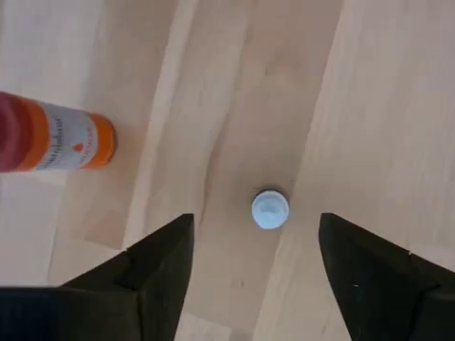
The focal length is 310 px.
Operator: Where in the image do you see the small bottle, and how far from the camera (in inches)?
Robot: 271,208, 6.1 in
Operator: Where in the image do you see the orange bottle, and how far from the camera (in inches)?
Robot: 30,137, 5.3 in
